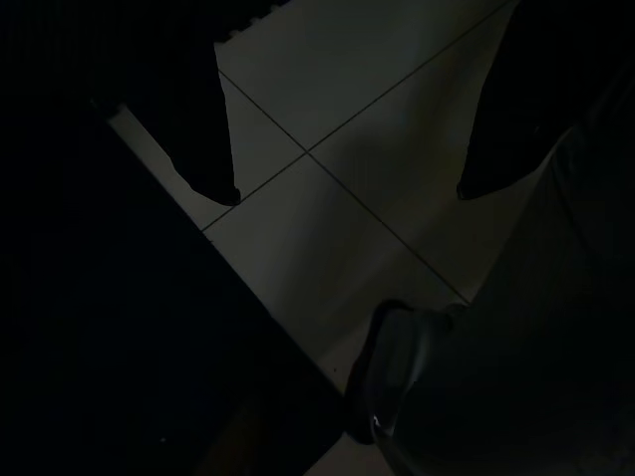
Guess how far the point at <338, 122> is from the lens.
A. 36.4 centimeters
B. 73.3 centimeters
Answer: B
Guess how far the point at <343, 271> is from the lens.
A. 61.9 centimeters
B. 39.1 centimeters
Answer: A
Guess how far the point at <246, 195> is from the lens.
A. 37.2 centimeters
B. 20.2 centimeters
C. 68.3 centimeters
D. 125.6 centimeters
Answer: C
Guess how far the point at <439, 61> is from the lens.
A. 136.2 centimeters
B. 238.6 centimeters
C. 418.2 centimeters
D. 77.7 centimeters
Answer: D
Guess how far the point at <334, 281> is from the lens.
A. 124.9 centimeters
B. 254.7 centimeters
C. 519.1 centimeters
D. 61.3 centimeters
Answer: D
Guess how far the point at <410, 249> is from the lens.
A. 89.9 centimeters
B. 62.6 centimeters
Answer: B
